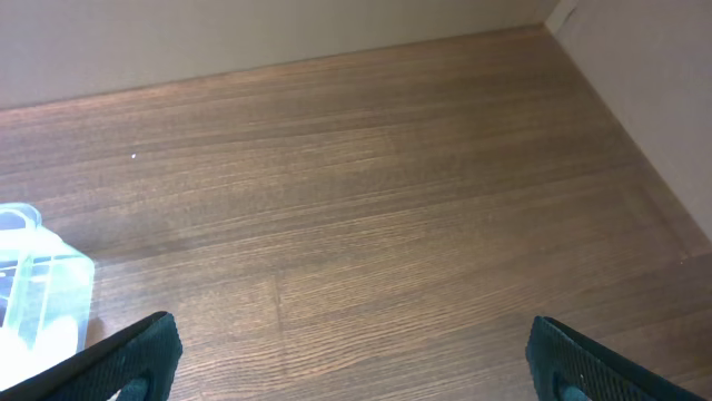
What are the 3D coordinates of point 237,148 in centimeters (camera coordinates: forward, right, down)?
(42.5, -13.5, -6.0)

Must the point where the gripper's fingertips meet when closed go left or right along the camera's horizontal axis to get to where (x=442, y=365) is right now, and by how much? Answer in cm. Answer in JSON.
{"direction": "right", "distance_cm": 8.3}

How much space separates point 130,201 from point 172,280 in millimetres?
105

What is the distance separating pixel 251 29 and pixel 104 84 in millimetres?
195

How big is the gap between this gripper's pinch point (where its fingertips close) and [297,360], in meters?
0.262

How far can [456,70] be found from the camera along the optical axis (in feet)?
1.655

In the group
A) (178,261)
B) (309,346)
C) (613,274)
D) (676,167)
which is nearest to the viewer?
(309,346)

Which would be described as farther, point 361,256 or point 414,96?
point 414,96

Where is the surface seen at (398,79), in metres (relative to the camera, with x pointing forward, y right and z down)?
(0.490, 0.063, -0.163)

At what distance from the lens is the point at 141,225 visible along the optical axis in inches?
14.75

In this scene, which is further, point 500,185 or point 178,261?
point 500,185

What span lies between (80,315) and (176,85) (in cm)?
28.7

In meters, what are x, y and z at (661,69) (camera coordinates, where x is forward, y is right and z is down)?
(0.425, 0.367, -0.154)

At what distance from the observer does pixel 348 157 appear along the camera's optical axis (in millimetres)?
429

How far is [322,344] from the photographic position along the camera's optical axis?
0.334 metres

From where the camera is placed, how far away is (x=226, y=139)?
42.9 centimetres

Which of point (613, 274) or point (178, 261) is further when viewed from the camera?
point (613, 274)

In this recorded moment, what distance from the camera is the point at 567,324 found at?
14.04 inches

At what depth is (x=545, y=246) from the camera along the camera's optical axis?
0.393 meters

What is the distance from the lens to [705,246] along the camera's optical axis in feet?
1.332

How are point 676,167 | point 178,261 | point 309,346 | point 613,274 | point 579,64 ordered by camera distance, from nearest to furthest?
1. point 309,346
2. point 178,261
3. point 613,274
4. point 676,167
5. point 579,64

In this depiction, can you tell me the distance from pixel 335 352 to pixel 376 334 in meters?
0.042

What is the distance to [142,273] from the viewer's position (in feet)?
1.158

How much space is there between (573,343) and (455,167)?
370 millimetres

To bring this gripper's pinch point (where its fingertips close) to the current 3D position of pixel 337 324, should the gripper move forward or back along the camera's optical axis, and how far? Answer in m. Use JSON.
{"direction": "forward", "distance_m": 0.248}

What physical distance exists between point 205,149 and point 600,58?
53.7 centimetres

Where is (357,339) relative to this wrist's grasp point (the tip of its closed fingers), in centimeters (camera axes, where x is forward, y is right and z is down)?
(24.3, 0.5, 9.6)
